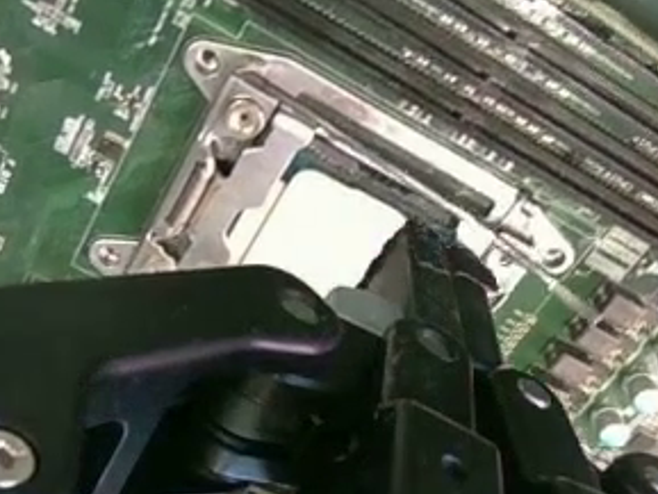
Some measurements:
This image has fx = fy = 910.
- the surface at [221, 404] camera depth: 10 centimeters.
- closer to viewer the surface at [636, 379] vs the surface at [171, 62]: The surface at [171, 62].
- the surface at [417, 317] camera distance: 13 centimeters.
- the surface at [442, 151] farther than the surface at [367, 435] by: 11 centimeters.
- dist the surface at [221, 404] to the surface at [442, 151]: 12 centimeters.
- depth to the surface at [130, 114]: 21 centimeters.
